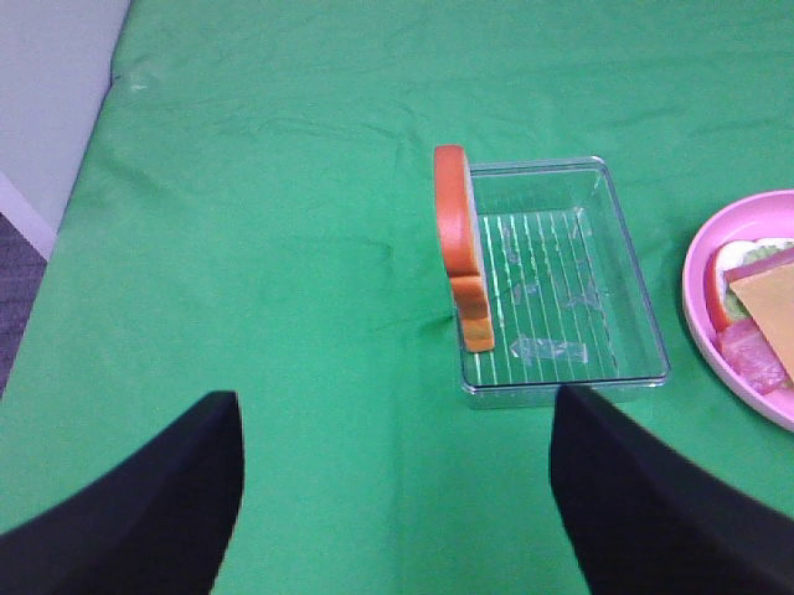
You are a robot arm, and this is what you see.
> Compute the depth of the slice near 455,213 in camera coordinates. Give it in centimeters.
Around 36.4 centimeters.
> Give an estimate of the overall length of the slice near 455,213. Give it in centimeters.
Roughly 15.3 centimeters at its longest.
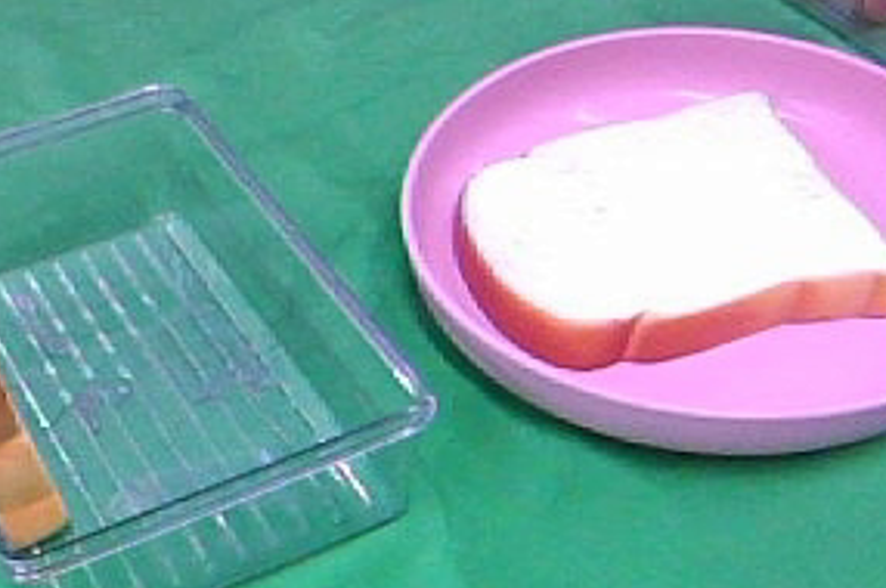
> Compute the depth of the plate near 797,388 in camera coordinates. Give it in centimeters.
Around 49.6 centimeters.
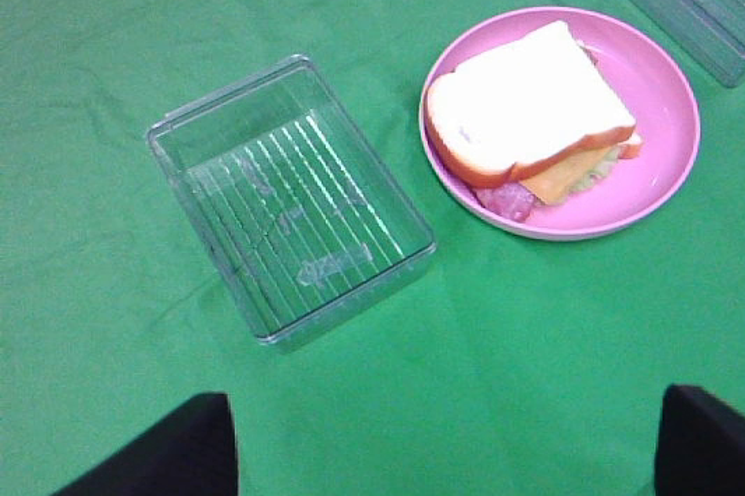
> Compute the depth of the plate near 638,69 in camera coordinates. Give it in centimeters.
Around 55.4 centimeters.
